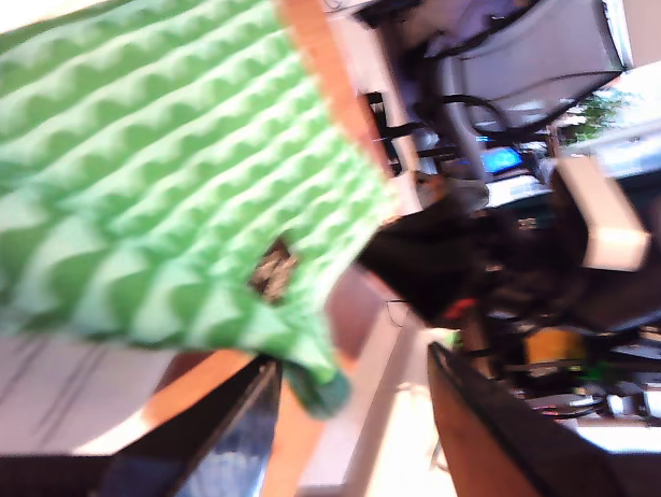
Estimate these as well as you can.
Tell me the distance between the camera and the spot at pixel (x=473, y=308). In feet, please. -> approximately 1.0 ft
i need the depth for the spot at pixel (x=449, y=103)
In feet, please. -> approximately 5.7 ft
Next: the spot at pixel (x=580, y=73) or the spot at pixel (x=350, y=285), which is closer to the camera? -> the spot at pixel (x=350, y=285)
Is the spot at pixel (x=416, y=24) set back farther from the camera than the spot at pixel (x=490, y=141)? -> yes
What is the distance between the spot at pixel (x=634, y=10) and the spot at pixel (x=473, y=308), measured point to point? In feet, please. -> approximately 9.4 ft
Give the depth of the spot at pixel (x=634, y=10) relative to the camera. In feet, please. -> approximately 8.0 ft
Quick check: how far is the spot at pixel (x=416, y=24) from the spot at pixel (x=580, y=73)? In feet, please. -> approximately 3.8 ft
